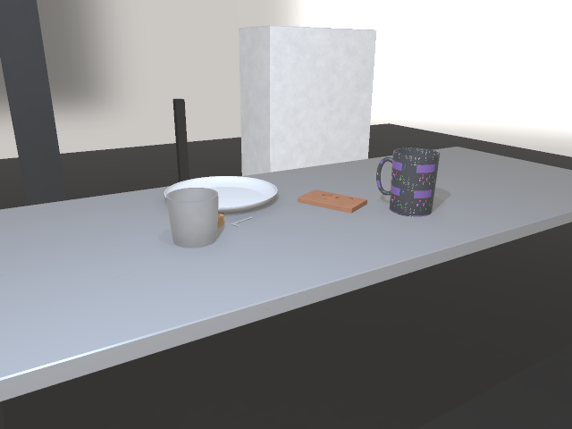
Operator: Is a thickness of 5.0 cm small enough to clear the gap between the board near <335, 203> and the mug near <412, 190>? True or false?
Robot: False.
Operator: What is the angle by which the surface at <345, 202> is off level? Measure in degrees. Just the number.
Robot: 3
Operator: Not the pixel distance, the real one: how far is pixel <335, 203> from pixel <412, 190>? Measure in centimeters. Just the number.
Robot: 17.4
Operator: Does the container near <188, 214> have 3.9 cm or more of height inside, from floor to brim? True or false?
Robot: True.
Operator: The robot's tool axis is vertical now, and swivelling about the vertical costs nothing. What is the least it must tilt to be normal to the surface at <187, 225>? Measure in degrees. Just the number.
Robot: 86
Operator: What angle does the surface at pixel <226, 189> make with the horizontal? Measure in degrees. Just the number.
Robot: 1
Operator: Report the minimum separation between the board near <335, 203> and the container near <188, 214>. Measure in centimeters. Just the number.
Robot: 27.0
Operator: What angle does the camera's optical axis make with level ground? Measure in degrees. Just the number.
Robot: 19
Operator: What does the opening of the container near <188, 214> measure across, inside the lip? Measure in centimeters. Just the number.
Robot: 8.6
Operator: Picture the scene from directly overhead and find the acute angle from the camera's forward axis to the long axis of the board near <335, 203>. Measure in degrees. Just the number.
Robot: 56
